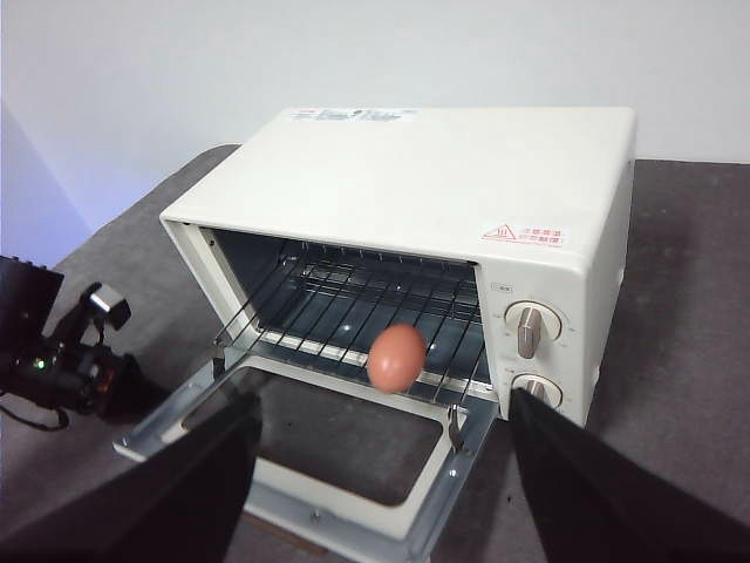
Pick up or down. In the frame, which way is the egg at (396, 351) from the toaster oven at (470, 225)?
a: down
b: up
a
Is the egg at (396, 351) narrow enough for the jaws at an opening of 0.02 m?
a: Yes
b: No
b
